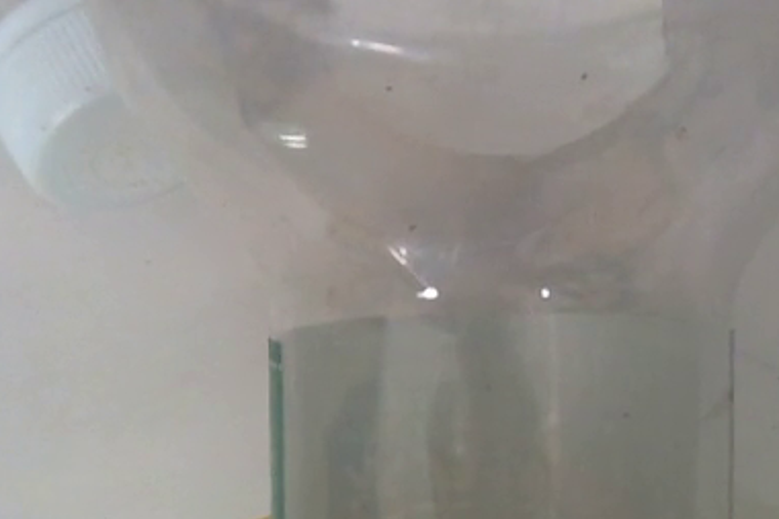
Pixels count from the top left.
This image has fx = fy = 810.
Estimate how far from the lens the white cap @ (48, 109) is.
Roughly 103 millimeters
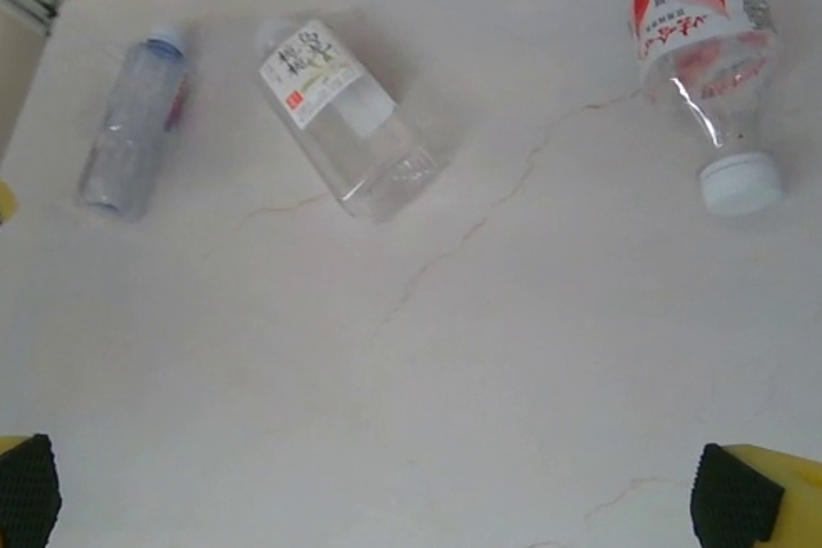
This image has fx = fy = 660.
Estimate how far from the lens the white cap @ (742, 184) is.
Roughly 290 millimeters
